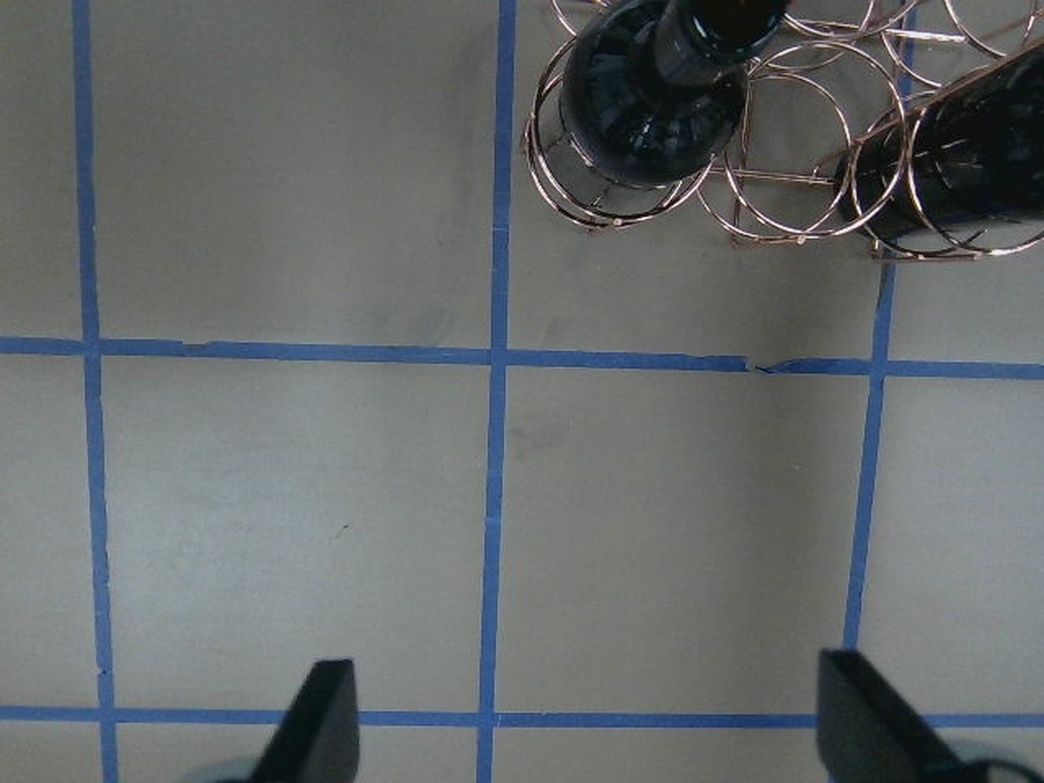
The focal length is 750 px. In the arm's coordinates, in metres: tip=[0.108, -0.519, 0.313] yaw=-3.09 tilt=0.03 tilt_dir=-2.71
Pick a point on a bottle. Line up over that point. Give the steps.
Bottle: at (654, 82)
Where the gripper would land: (531, 444)
Error right in the picture ≈ 0.038 m
Error up in the picture ≈ 0.156 m
Picture right, in the arm's axes = (cos(yaw), sin(yaw)) = (cos(-3.09), sin(-3.09)) = (-0.999, -0.052)
Picture up, in the arm's axes = (-sin(yaw), cos(yaw)) = (0.052, -0.999)
Move = error right × picture right + error up × picture up = 0.038 × (-0.999, -0.052) + 0.156 × (0.052, -0.999) = (-0.030, -0.158) m
Goal = tip + move = (0.108, -0.519) + (-0.030, -0.158) = (0.078, -0.677) m
Length of the move = √((-0.030)² + (-0.158)²) = 0.161 m
Lined up already (within 0.02 m)? 0.161 ≥ 0.02, so no
